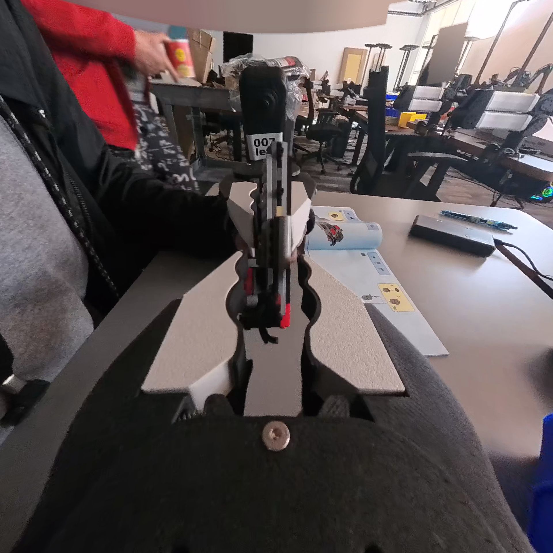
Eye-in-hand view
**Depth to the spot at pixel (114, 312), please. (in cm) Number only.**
26.7

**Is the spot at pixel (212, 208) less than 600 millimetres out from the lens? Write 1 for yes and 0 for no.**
1

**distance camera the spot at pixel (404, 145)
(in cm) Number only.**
157.2

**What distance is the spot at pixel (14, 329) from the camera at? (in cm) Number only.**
16.8

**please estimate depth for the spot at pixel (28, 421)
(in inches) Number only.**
7.2

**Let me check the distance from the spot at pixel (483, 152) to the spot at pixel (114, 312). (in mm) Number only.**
1480

